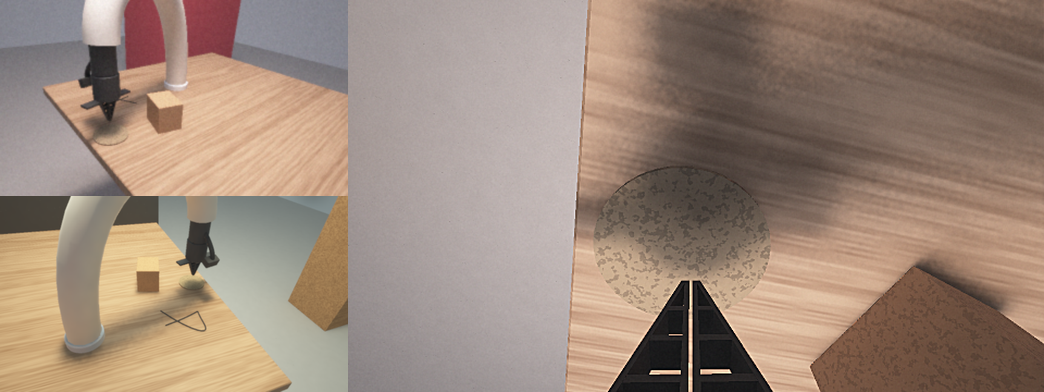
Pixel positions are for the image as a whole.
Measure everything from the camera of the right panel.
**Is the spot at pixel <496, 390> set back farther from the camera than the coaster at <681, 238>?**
Yes.

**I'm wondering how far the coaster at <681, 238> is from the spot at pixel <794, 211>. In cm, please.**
Around 6 cm, point to point.

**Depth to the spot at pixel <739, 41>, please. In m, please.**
0.10 m from the camera.

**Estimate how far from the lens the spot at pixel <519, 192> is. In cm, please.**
Close to 98 cm.

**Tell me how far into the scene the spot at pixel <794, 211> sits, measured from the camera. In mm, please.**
About 122 mm.

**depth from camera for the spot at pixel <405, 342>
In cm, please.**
I'd say 128 cm.

